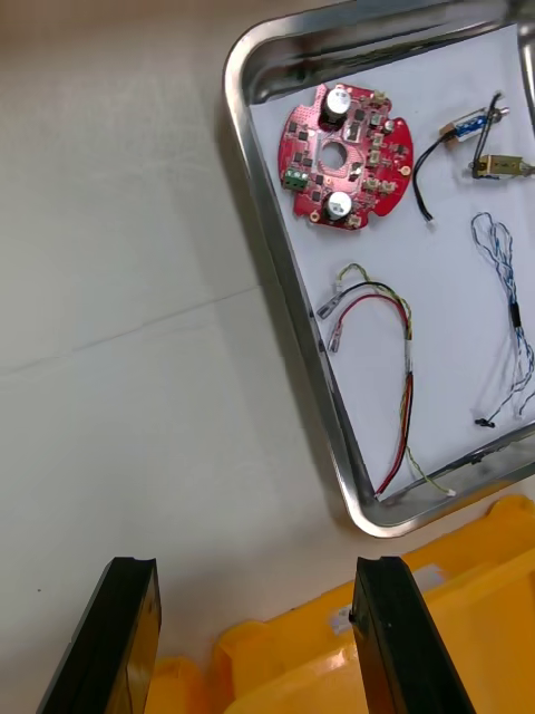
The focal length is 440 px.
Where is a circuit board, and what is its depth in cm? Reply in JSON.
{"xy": [378, 160], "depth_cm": 29.2}
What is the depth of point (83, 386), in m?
0.282
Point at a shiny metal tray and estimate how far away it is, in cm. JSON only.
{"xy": [273, 58], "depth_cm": 26.9}
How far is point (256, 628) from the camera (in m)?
0.332
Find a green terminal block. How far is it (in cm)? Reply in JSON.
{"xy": [294, 180], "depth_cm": 28.8}
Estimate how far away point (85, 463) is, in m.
0.288
